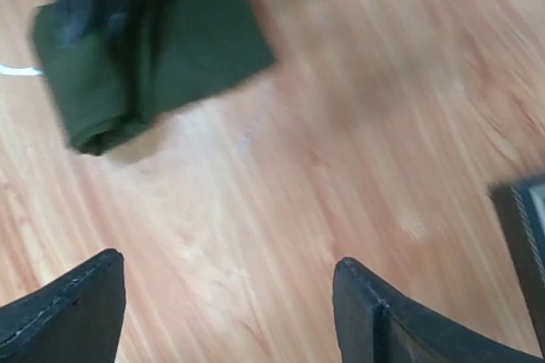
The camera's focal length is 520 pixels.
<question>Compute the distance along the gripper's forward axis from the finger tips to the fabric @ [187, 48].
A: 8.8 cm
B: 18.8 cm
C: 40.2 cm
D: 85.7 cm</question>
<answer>B</answer>
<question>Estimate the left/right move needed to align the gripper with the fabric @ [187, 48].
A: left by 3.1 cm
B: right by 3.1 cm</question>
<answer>A</answer>
